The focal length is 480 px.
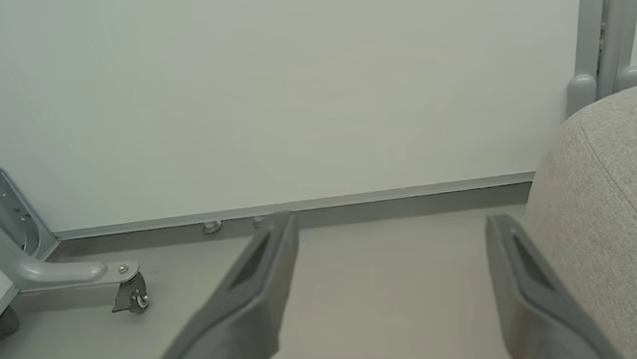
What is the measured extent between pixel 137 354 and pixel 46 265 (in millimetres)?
212

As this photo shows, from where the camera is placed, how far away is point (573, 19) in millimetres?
585

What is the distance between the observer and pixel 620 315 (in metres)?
0.261

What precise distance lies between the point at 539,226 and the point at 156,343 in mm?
574

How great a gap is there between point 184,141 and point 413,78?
0.361 m

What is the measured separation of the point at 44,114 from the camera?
753mm

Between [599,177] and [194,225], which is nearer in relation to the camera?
[599,177]

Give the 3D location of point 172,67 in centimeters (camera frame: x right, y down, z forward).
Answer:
(-20.1, -15.6, 68.8)

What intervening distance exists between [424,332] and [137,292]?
0.456m

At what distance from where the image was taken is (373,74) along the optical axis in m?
0.659

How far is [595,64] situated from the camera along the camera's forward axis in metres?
0.610

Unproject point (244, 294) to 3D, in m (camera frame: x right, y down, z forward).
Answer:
(-0.014, 0.022, 0.092)

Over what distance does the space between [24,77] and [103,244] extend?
0.323m

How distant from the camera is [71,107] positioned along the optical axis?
29.23 inches

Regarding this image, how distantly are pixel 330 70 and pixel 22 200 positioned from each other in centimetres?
57.8

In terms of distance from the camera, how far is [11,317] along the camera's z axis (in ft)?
2.733

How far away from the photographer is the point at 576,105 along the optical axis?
63.2cm

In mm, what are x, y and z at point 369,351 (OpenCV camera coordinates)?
(66, 221, 598)

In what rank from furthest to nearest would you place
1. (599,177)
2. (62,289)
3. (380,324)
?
(62,289) > (380,324) > (599,177)

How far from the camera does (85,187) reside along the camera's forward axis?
825 millimetres

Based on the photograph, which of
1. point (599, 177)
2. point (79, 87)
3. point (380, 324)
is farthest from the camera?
point (79, 87)

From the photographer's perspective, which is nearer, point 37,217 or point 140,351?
point 140,351
